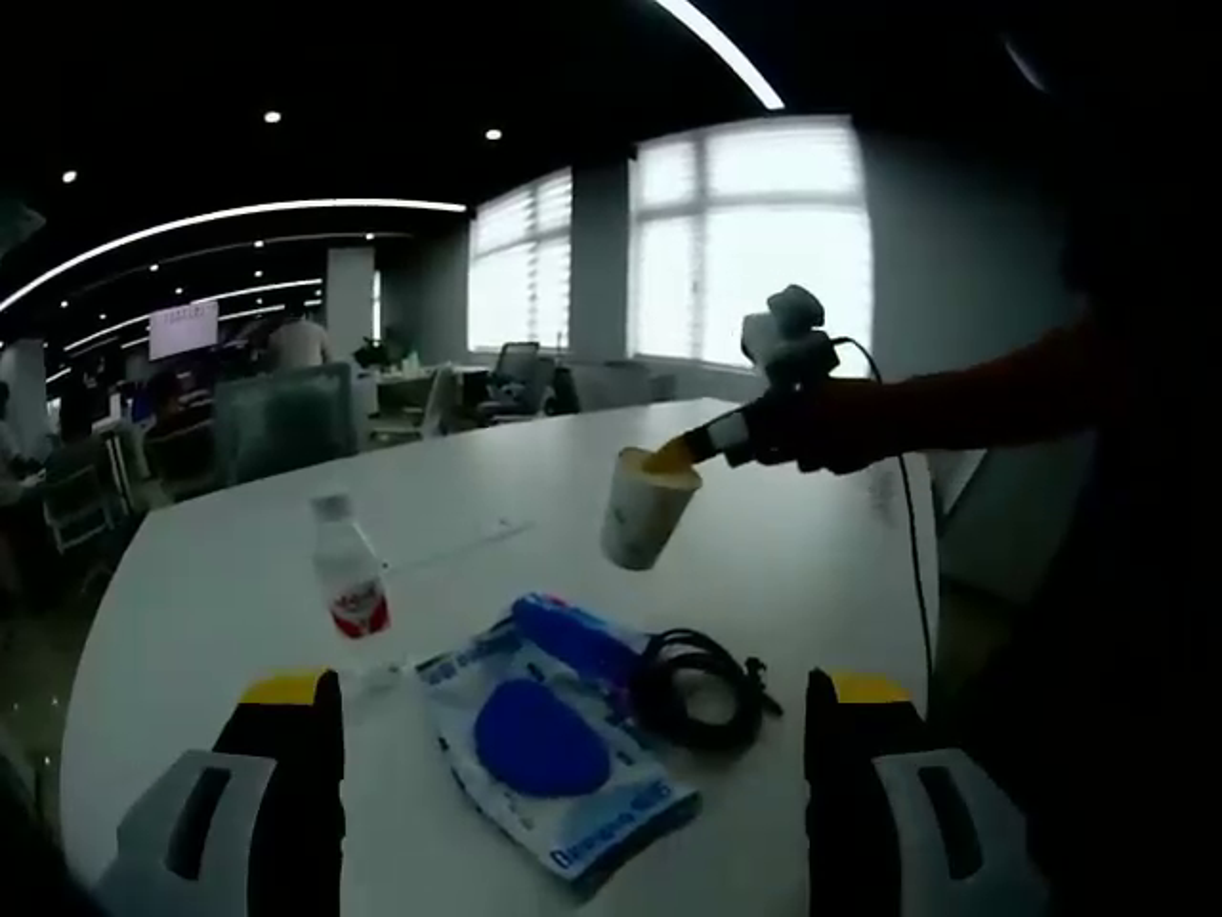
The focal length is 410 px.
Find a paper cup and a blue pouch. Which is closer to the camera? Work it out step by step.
Paper cup: pixel (642, 509), depth ~ 29.8 cm
Blue pouch: pixel (569, 635), depth ~ 33.8 cm
Compare the depths: 29.8 < 33.8
Answer: paper cup
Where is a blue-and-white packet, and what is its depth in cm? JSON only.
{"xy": [545, 749], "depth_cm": 24.0}
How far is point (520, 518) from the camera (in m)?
0.573
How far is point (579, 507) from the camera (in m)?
0.605
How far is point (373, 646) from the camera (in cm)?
32.7
